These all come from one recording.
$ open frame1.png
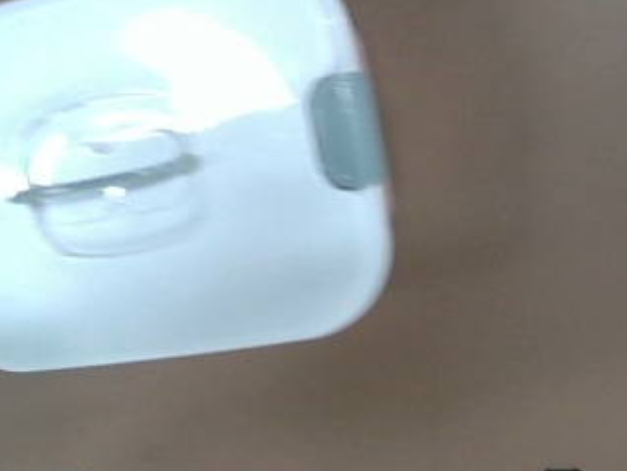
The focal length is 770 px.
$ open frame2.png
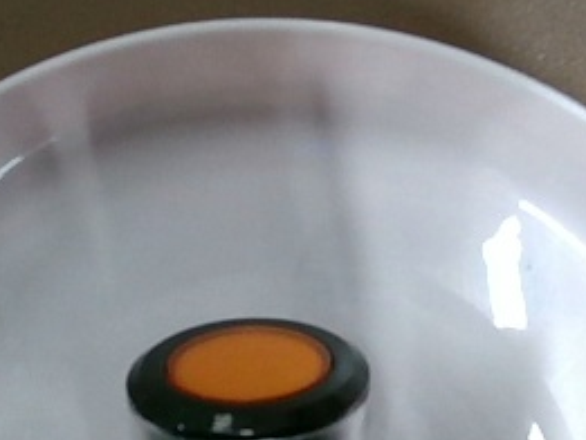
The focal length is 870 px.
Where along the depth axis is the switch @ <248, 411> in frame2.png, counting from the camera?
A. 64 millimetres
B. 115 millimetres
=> B. 115 millimetres
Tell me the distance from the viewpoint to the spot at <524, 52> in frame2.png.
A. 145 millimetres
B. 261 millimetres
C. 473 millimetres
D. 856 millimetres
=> A. 145 millimetres
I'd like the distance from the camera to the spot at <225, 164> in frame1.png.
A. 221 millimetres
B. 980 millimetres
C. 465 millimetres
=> C. 465 millimetres
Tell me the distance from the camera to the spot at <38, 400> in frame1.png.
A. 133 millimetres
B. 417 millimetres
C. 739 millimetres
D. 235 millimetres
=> C. 739 millimetres
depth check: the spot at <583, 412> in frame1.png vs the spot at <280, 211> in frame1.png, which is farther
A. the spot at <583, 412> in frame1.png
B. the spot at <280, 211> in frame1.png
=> A. the spot at <583, 412> in frame1.png
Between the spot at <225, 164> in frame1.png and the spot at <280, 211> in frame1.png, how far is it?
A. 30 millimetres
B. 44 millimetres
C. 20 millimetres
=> B. 44 millimetres
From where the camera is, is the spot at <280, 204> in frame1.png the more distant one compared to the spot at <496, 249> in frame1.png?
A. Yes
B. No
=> B. No
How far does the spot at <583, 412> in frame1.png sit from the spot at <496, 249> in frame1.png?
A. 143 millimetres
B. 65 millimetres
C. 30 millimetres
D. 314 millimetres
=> A. 143 millimetres
